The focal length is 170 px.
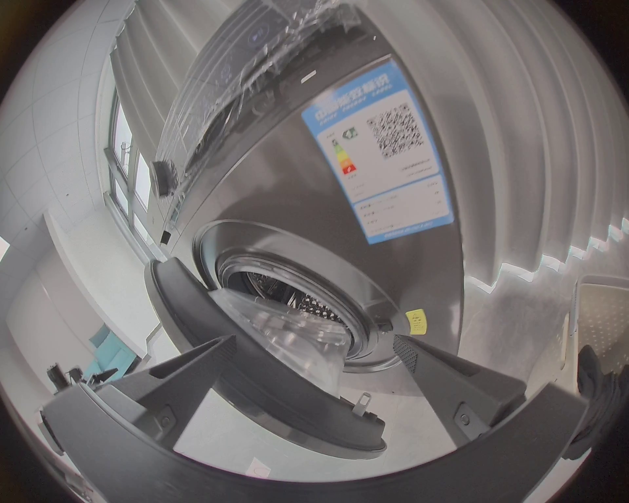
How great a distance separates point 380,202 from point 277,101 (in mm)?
100

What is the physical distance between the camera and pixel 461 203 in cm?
9.1

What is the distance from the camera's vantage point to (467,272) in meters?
0.117

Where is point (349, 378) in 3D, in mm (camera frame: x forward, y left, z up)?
(421, -102, -370)

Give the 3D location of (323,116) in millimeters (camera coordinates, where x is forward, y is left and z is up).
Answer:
(90, -6, 86)

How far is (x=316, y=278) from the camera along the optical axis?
0.201 meters

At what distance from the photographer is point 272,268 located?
215 millimetres

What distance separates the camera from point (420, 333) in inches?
7.13

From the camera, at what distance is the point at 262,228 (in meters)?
0.173

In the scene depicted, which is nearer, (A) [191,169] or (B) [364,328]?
(A) [191,169]

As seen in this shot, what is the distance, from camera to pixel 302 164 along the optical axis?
116 mm

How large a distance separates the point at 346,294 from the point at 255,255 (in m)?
0.127

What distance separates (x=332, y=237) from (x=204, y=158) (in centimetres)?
14.8

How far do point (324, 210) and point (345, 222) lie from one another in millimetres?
20

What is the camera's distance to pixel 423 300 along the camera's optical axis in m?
0.150

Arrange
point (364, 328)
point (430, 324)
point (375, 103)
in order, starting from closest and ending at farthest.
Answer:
point (375, 103) < point (430, 324) < point (364, 328)

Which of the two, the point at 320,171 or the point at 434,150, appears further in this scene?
the point at 320,171

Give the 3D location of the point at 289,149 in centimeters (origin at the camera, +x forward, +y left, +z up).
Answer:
(11.1, 1.8, 7.4)

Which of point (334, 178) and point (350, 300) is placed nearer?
point (334, 178)

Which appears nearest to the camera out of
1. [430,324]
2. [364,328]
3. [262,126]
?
[262,126]

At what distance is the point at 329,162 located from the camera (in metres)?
0.108

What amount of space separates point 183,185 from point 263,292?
0.318m

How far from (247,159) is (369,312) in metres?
0.212
